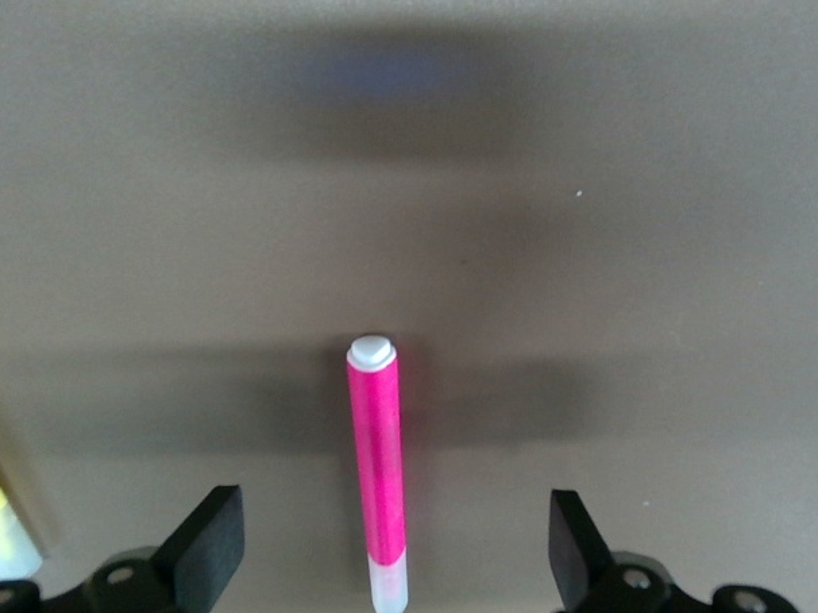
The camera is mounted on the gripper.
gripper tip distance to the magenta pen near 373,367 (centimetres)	4
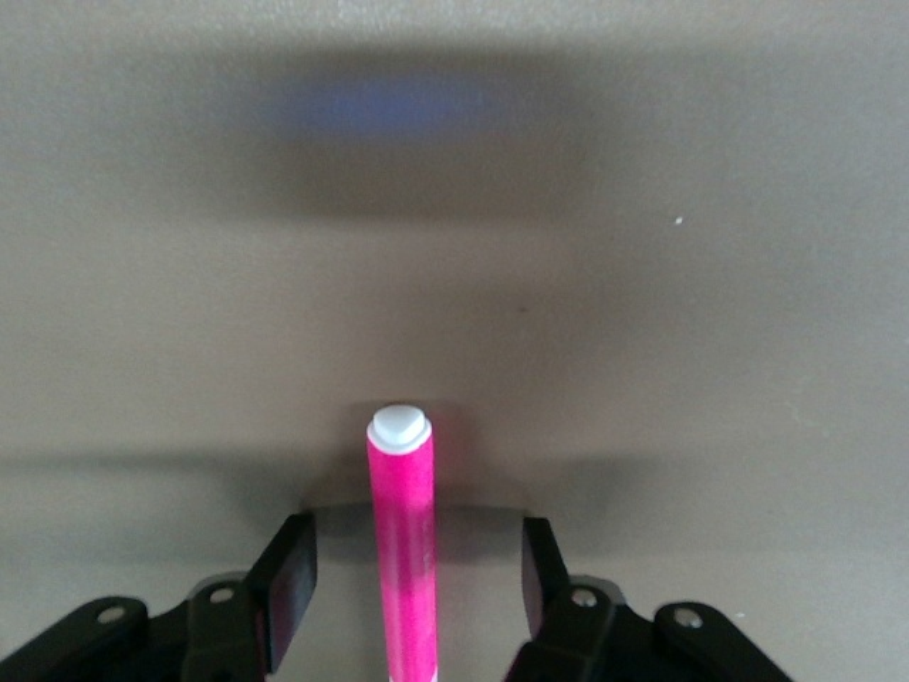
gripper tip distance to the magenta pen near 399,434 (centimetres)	5
